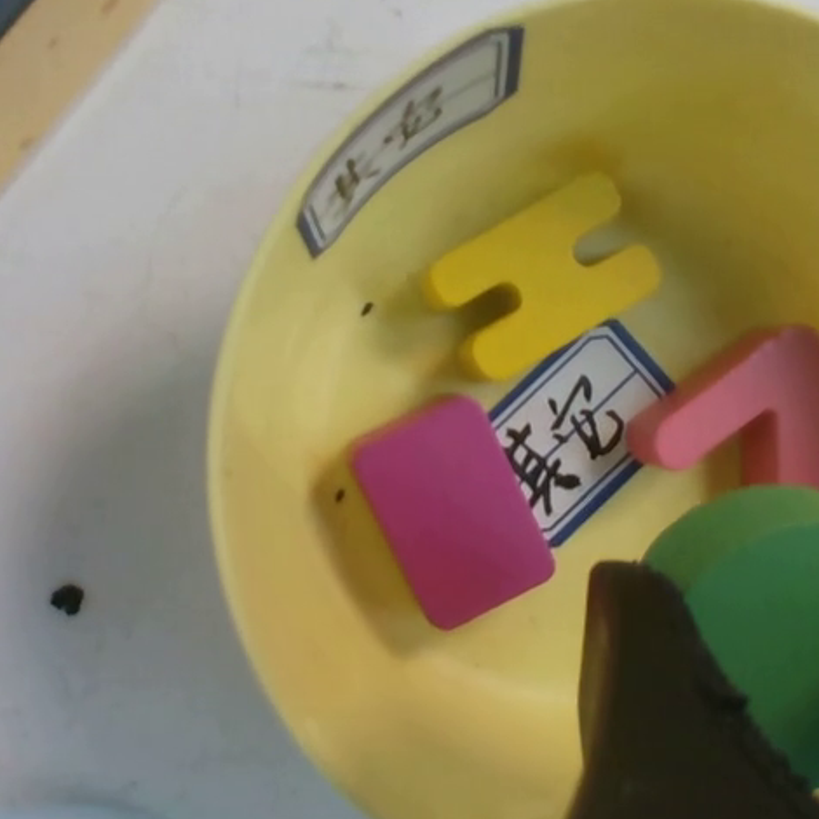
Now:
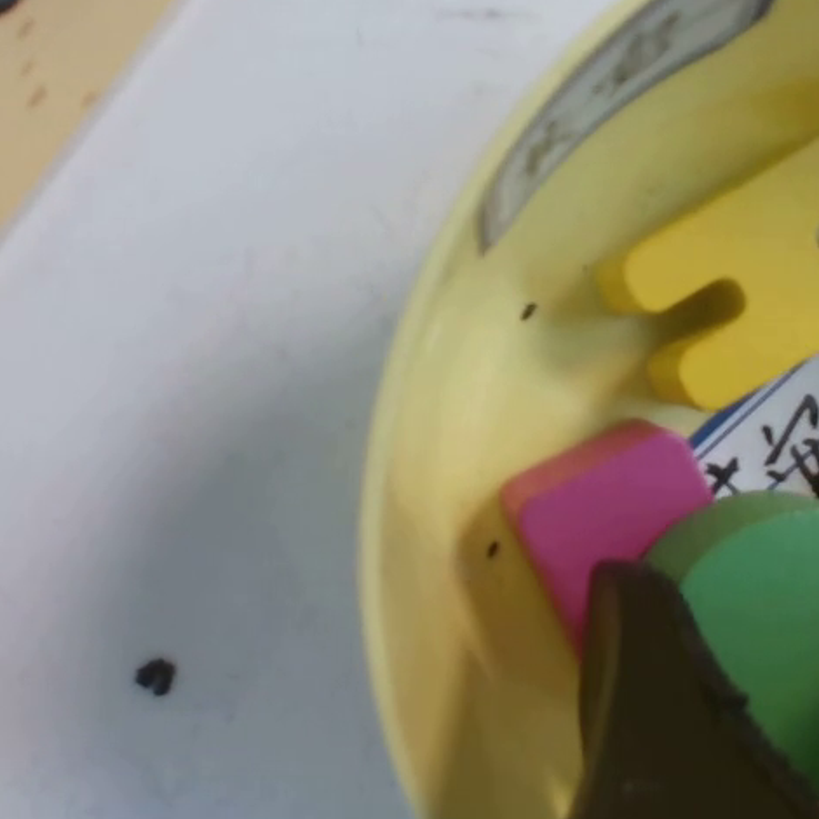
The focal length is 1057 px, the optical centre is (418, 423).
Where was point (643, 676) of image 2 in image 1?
on the gripper
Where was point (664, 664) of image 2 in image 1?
on the gripper
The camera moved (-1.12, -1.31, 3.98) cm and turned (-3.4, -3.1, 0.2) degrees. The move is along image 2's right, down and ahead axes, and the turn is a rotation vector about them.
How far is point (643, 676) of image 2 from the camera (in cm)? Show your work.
Same point in image 1: it moves with the camera, so can't triangulate
Estimated depth ≈ 8.7 cm
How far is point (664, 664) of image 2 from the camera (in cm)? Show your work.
Same point in image 1: it moves with the camera, so can't triangulate
Estimated depth ≈ 8.9 cm
